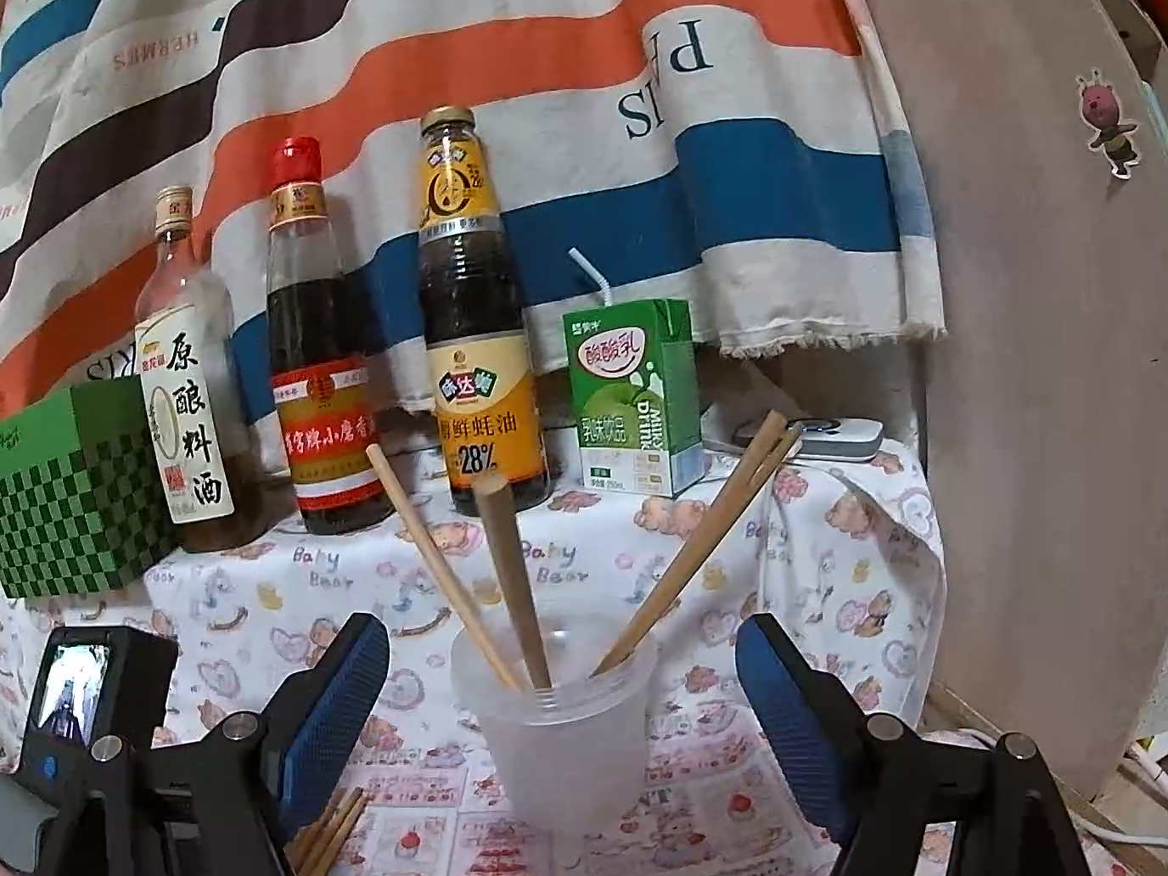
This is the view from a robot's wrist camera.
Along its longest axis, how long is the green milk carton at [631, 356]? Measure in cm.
10.6 cm or so.

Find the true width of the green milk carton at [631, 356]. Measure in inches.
Close to 2.9 in.

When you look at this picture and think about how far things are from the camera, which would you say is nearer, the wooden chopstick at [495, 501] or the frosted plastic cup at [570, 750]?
The wooden chopstick is closer to the camera.

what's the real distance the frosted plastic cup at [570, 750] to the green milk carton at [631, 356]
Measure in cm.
Around 20.2 cm, point to point.

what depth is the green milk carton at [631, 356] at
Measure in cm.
That's 27.7 cm.

